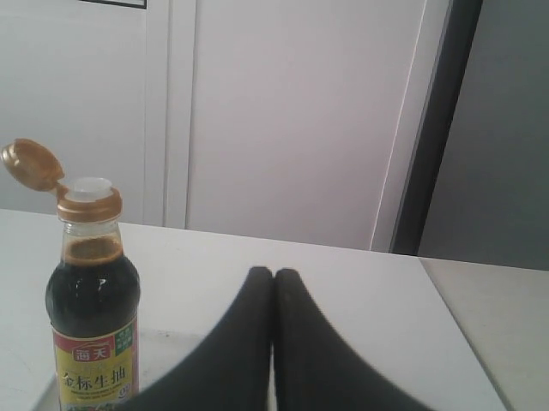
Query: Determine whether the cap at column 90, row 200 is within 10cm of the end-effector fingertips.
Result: No.
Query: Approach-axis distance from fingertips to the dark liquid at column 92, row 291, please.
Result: 157mm.
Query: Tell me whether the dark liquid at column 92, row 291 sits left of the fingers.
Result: Yes.
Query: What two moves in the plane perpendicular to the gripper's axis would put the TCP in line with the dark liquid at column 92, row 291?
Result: 126mm left; 103mm down.
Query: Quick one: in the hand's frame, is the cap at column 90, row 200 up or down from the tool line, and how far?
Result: 37mm down.
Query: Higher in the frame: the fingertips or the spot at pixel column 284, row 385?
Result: The fingertips.
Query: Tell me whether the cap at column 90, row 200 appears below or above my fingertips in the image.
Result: Above.
